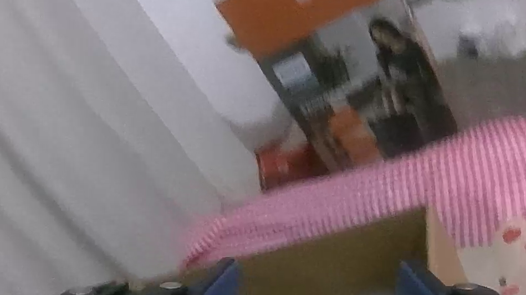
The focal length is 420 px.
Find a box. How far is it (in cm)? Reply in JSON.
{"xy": [324, 21], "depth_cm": 102.4}
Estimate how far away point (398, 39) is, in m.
1.04
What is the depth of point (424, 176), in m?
0.45
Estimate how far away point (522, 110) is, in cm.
118.1
